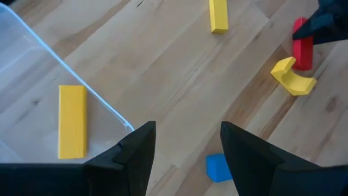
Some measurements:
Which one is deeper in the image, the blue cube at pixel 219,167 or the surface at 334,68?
surface at 334,68
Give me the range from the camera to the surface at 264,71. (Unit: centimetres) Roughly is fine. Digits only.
30
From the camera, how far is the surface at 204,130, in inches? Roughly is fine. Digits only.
11
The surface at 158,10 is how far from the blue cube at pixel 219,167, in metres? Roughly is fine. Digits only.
0.25
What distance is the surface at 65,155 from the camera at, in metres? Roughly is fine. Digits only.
0.21
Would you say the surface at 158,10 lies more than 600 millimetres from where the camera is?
no
